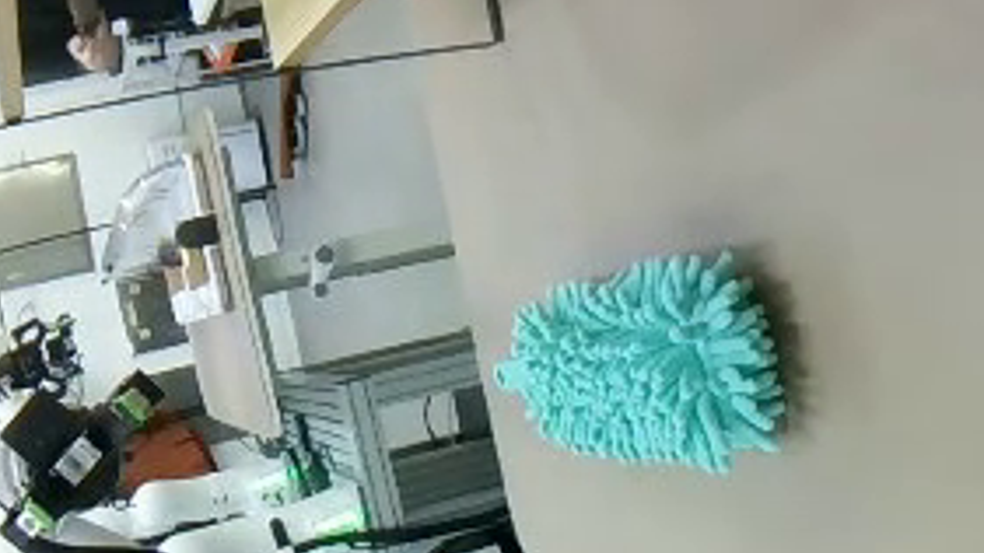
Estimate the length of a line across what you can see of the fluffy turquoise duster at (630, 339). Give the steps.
Physical span ≈ 10.3 cm
Edge pixels: (620, 275), (651, 458)
Span in the image = sqrt((651 - 620)^2 + (458 - 275)^2) = 186 px
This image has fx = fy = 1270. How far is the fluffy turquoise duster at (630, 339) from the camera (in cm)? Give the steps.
Depth = focal length * physical span / span in the image = 1270 * 10.3 / 186 = 70.3 cm
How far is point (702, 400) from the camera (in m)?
0.643
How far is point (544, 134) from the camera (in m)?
0.810
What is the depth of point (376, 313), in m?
4.689
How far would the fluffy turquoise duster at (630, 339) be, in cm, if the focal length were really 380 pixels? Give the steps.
Depth = focal length * physical span / span in the image = 380 * 10.3 / 186 = 21.0 cm
